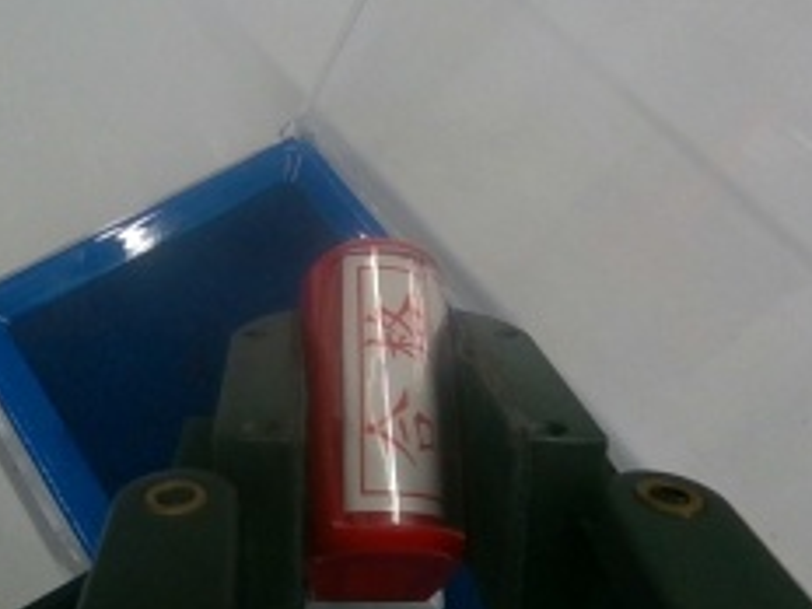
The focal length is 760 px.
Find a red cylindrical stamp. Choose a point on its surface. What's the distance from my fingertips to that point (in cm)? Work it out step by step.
Where the fingertips would meet: at (366, 393), depth ≈ 11.2 cm
Red cylindrical stamp: at (383, 537), depth ≈ 8.5 cm
Forward = object depth - fingertip depth = 8.5 - 11.2 = -2.7 cm
Right of the fingertips ≈ 0.0 cm
Down from the fingertips ≈ 1.4 cm
Total distance = √(forward² + right² + down²) = √((-2.7)² + 0.0² + 1.4²) = 3.0 cm
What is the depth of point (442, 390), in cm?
9.4
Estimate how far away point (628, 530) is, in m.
0.066
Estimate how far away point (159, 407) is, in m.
0.137
